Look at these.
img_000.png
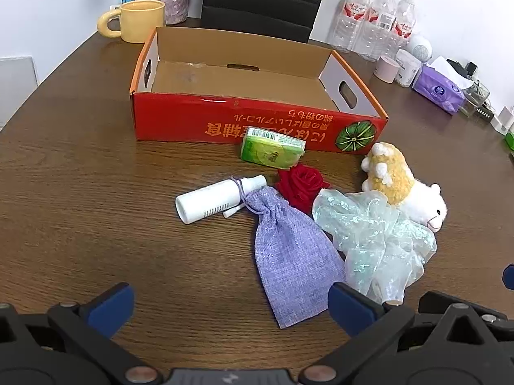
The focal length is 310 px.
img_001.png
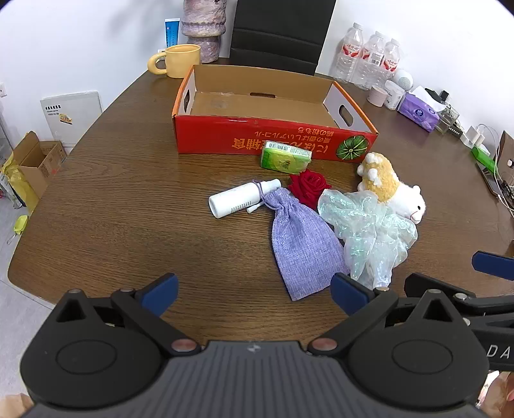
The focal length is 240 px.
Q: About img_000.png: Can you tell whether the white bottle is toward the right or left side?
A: Right
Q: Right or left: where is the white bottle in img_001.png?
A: Right
